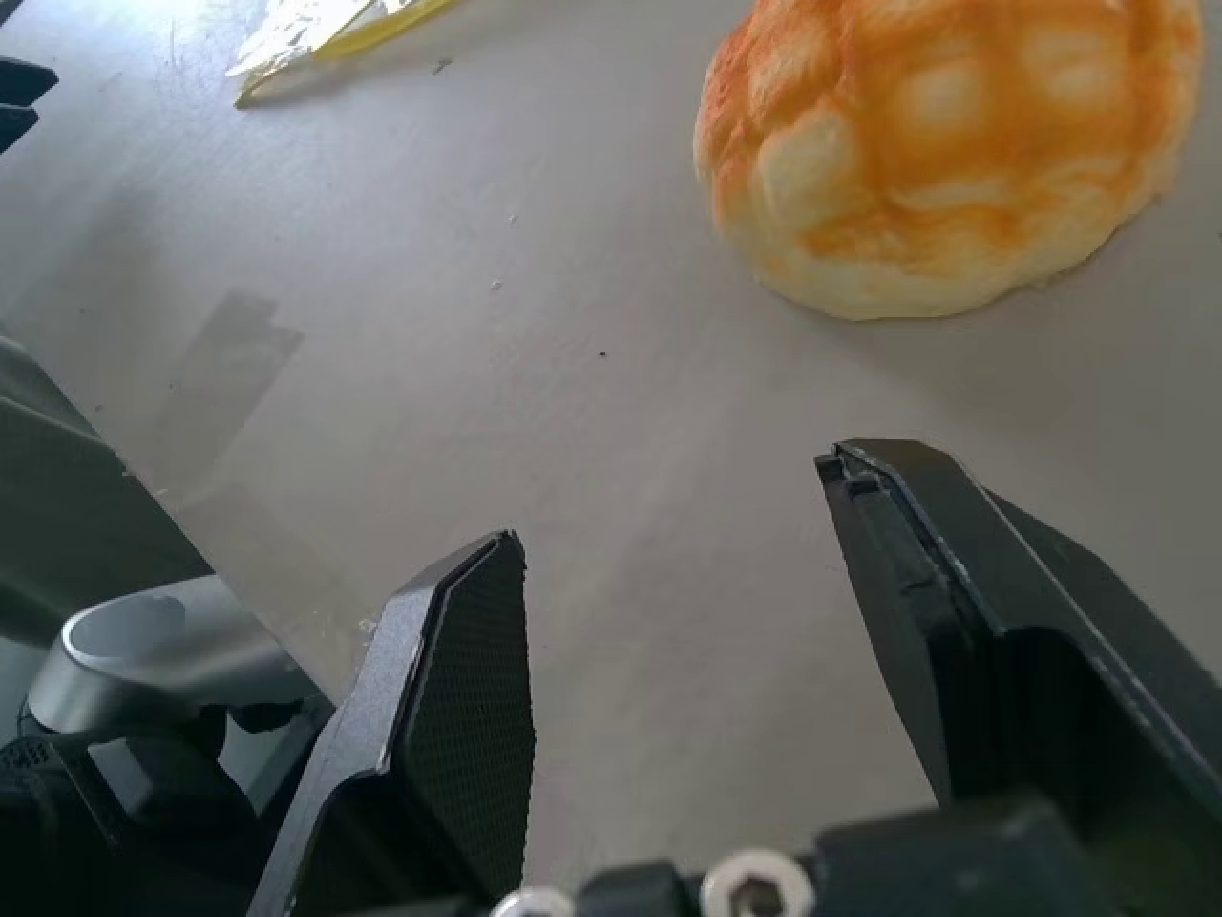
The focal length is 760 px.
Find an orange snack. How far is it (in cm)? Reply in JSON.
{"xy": [949, 142], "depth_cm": 11.5}
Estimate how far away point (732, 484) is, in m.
0.153
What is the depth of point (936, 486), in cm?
7.4
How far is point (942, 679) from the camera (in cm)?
6.2
